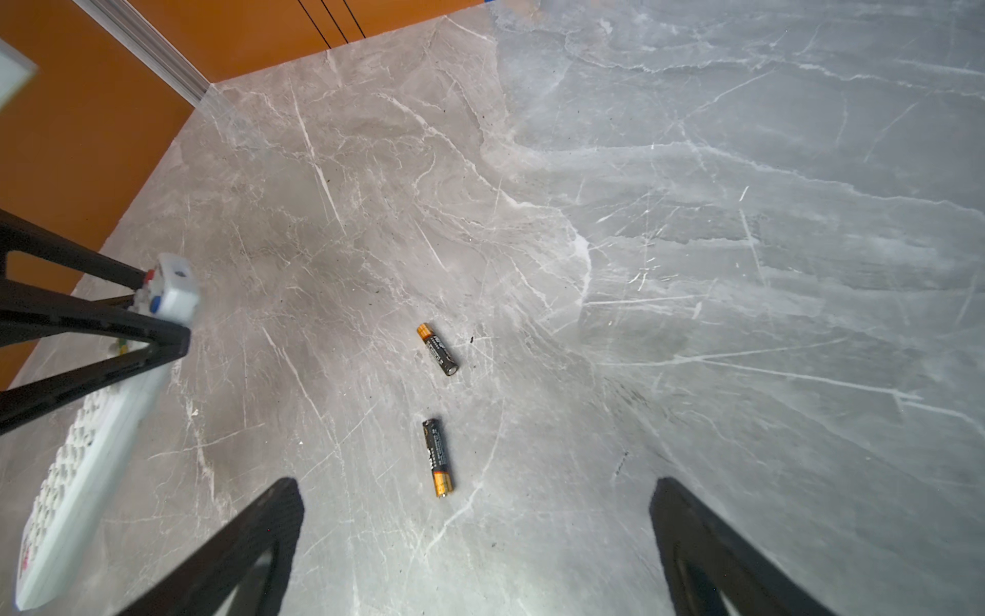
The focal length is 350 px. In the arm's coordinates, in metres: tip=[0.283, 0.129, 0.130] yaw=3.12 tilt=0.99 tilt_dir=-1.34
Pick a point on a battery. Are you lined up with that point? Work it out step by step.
Battery: at (432, 426)
Spot straight below the gripper: (552, 491)
Error right in the picture: about -0.072 m
Error up in the picture: about 0.035 m
Picture right, in the arm's axes = (cos(yaw), sin(yaw)) = (cos(3.12), sin(3.12)) = (-1.000, 0.022)
Picture up, in the arm's axes = (-sin(yaw), cos(yaw)) = (-0.022, -1.000)
Move = error right * picture right + error up * picture up = -0.072 * (-1.000, 0.022) + 0.035 * (-0.022, -1.000) = (0.071, -0.037) m
Goal = tip + move = (0.283, 0.129) + (0.071, -0.037) = (0.354, 0.092) m
Distance to move = sqrt(0.071^2 + (-0.037)^2) = 0.080 m
Lined up (within 0.02 m)? 0.080 >= 0.02, so no
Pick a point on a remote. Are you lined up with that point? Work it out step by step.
Remote: at (87, 469)
Spot straight below the gripper: (552, 491)
Error right in the picture: about -0.213 m
Error up in the picture: about 0.011 m
Picture right, in the arm's axes = (cos(yaw), sin(yaw)) = (cos(3.12), sin(3.12)) = (-1.000, 0.022)
Picture up, in the arm's axes = (-sin(yaw), cos(yaw)) = (-0.022, -1.000)
Move = error right * picture right + error up * picture up = -0.213 * (-1.000, 0.022) + 0.011 * (-0.022, -1.000) = (0.213, -0.016) m
Goal = tip + move = (0.283, 0.129) + (0.213, -0.016) = (0.496, 0.113) m
Distance to move = sqrt(0.213^2 + (-0.016)^2) = 0.214 m
Lined up (within 0.02 m)? 0.214 >= 0.02, so no
